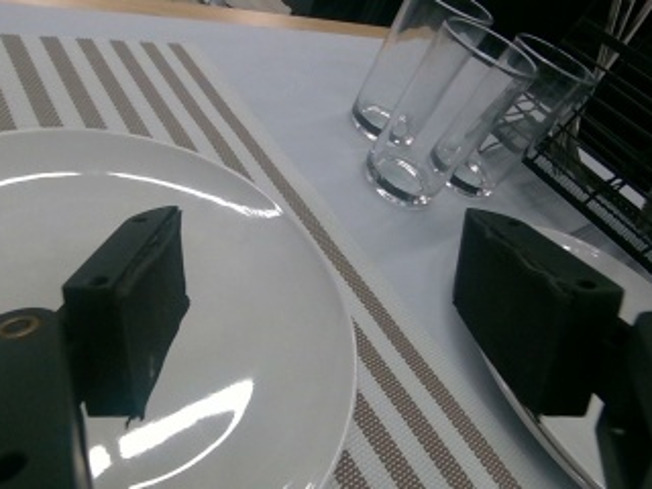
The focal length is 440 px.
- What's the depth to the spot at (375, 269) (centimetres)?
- The depth is 25.9 cm.
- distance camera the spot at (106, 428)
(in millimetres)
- 146 mm or so.
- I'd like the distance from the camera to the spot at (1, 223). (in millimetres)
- Around 178 mm.
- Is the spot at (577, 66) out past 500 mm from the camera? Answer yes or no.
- No.
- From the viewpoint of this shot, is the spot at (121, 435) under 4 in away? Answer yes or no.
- No.
